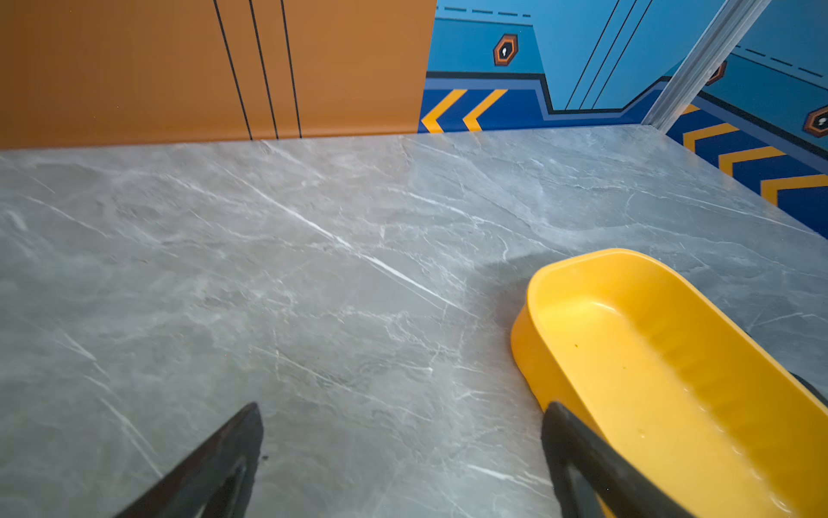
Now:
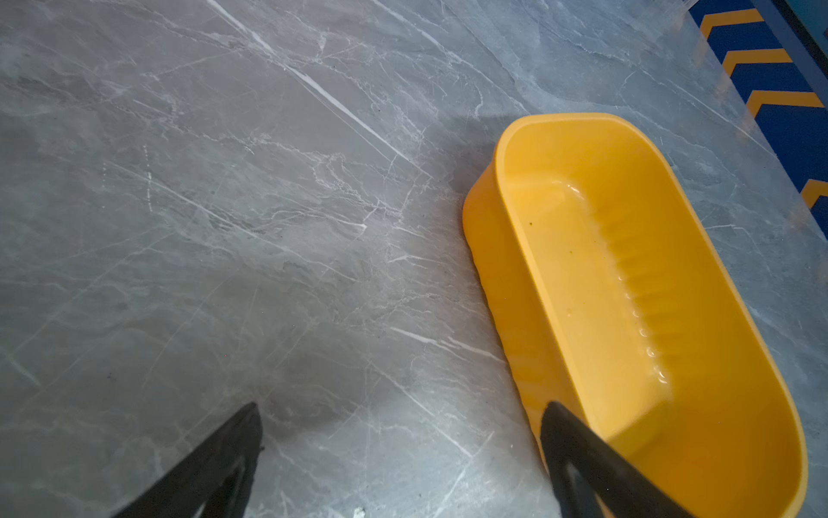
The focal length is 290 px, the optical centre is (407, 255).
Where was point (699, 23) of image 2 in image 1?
[680, 141]
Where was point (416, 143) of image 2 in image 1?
[461, 291]
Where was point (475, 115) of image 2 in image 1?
[504, 260]
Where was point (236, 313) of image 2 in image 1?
[340, 461]
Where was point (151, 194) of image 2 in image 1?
[278, 366]
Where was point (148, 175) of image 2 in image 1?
[276, 352]
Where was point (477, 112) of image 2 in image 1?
[505, 257]
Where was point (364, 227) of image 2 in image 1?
[430, 370]
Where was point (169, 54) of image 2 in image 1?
[288, 263]
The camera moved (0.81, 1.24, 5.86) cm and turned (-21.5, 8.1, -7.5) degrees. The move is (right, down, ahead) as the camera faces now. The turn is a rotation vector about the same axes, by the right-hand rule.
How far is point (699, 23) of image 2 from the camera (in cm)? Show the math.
Same point in image 1: (680, 141)
Lens distortion: small, but non-square pixels can throw off triangulation
Estimated depth ≈ 56.3 cm
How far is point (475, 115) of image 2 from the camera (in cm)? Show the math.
Same point in image 1: (504, 260)
Lens distortion: small, but non-square pixels can throw off triangulation
Estimated depth ≈ 27.1 cm
